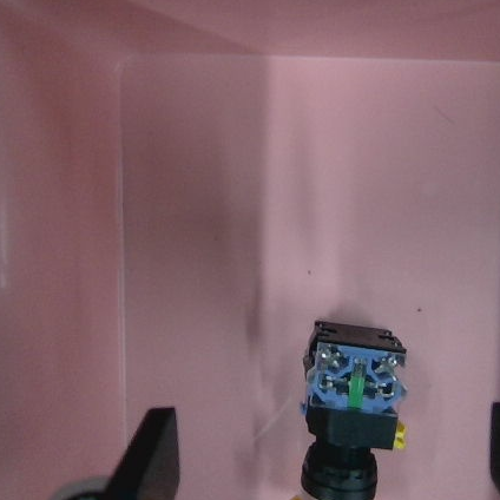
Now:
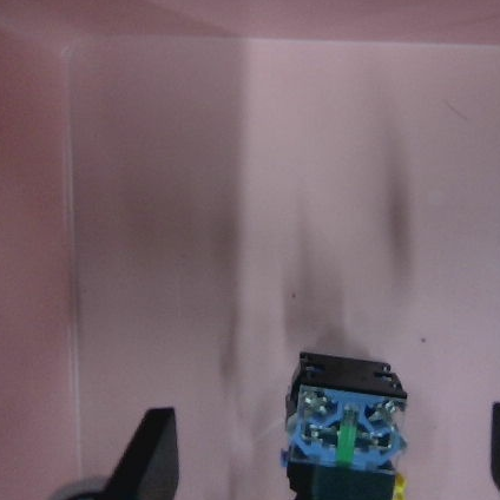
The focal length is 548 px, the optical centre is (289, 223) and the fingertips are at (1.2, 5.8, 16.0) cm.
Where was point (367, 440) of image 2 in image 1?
[374, 389]
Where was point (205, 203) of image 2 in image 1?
[234, 195]
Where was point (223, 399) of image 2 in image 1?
[249, 361]
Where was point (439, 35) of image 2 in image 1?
[429, 53]
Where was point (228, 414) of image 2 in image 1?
[253, 374]
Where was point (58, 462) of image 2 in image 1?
[107, 419]
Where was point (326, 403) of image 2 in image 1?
[338, 358]
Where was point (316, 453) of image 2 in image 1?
[331, 399]
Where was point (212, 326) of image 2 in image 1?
[240, 298]
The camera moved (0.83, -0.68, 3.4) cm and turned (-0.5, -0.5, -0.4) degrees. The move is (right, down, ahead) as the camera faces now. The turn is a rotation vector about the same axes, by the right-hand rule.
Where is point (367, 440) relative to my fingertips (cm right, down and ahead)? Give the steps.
In image 1: (374, 389)
Lens distortion: small
Without the rotation = (374, 389) rotated by (0.5, 0.5, 0.4) degrees = (378, 385)
Parallax in y = 385 - 440 = -55 px
Pixels from centre = 385 - 223 = 162 px
Depth = (focal length * move down - pixels from centre * move ahead) / parallax = (548 * (-0.68) - 162 * 3.4) / (-55) = (-372.64 - 550.8) / (-55) = -923.44 / (-55) = 16.8 cm
Right of the camera = (x - centre x) * depth / focal length = (367 - 289) * 16.8 / 548 = 2.4 cm
Down from the camera = (y - centre y) * depth / focal length = (440 - 223) * 16.8 / 548 = 6.7 cm
From the fingertips = (right, down, depth) - fingertips = (2.4, 6.7, 16.8) - (1.2, 5.8, 16.0) = (1.2, 0.9, 0.8) cm
Between the fingers? maybe
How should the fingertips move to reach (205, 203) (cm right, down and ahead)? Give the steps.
In image 1: (234, 195)
Lens distortion: small
Without the rotation = (234, 195) rotated by (0.5, 0.5, 0.4) degrees = (239, 190)
Parallax in x = 239 - 205 = 34 px
Pixels from centre = 239 - 289 = -50 px
Depth = (focal length * move right - pixels from centre * move ahead) / parallax = (548 * 0.83 - (-50) * 3.4) / 34 = (454.84 - (-170)) / 34 = 624.84 / 34 = 18.4 cm
Right of the camera = (x - centre x) * depth / focal length = (205 - 289) * 18.4 / 548 = -2.8 cm
Down from the camera = (y - centre y) * depth / focal length = (203 - 223) * 18.4 / 548 = -0.7 cm
From the fingertips = (right, down, depth) - fingertips = (-2.8, -0.7, 18.4) - (1.2, 5.8, 16.0) = (-4.0, -6.5, 2.4) cm
Between the fingers? no
